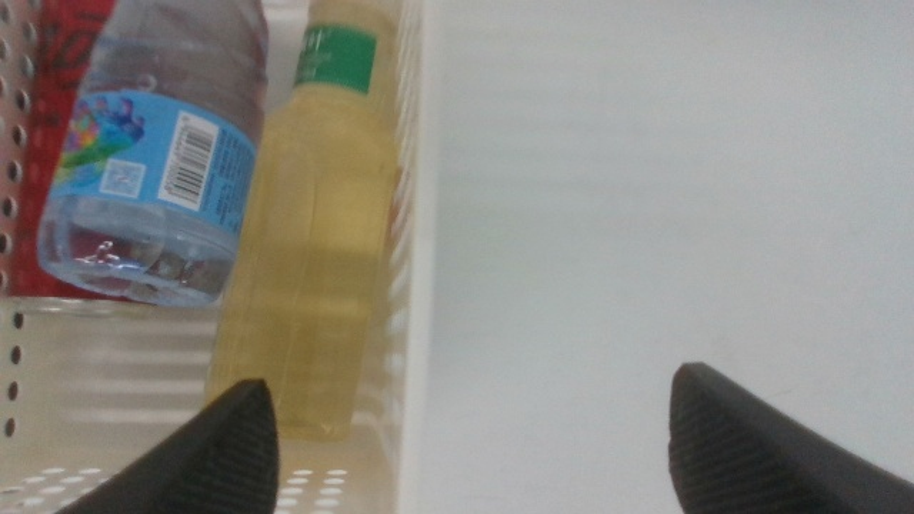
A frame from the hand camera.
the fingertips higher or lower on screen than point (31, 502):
higher
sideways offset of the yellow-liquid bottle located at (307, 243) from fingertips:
61 mm left
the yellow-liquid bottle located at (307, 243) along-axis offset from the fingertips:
132 mm
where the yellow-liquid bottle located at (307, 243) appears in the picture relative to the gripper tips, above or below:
above
